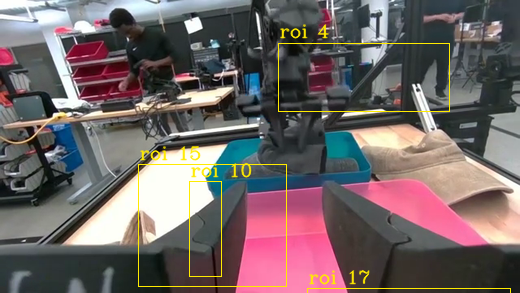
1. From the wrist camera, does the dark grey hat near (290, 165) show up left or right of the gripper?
right
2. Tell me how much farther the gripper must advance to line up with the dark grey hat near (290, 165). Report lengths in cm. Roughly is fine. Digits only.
29
